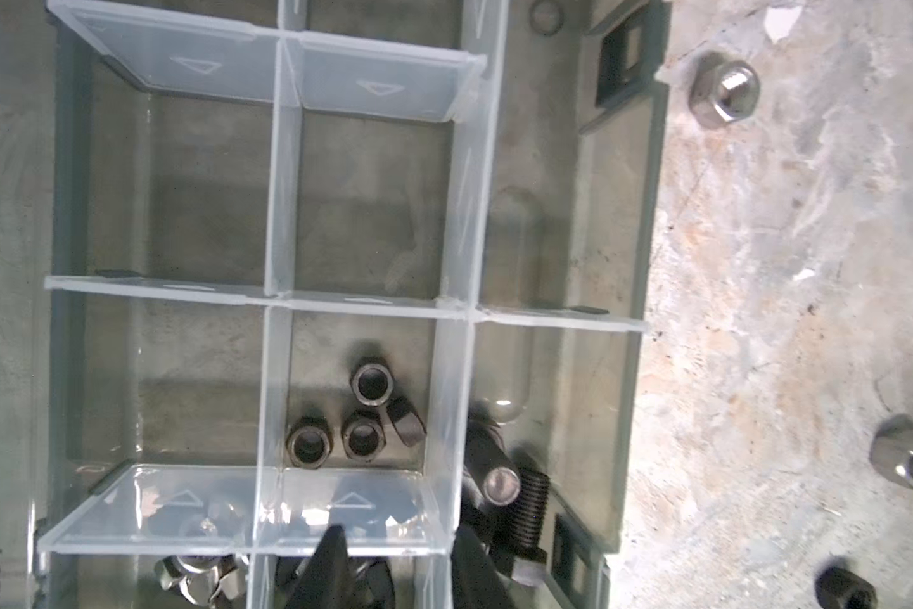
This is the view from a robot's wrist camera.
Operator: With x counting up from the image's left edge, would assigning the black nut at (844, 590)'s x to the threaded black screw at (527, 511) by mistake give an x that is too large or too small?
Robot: Too large.
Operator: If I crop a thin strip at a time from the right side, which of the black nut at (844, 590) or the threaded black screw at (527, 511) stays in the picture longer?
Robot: The threaded black screw.
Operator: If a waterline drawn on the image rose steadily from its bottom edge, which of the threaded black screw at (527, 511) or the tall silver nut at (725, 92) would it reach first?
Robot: The threaded black screw.
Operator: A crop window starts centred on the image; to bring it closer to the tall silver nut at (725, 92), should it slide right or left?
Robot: Right.
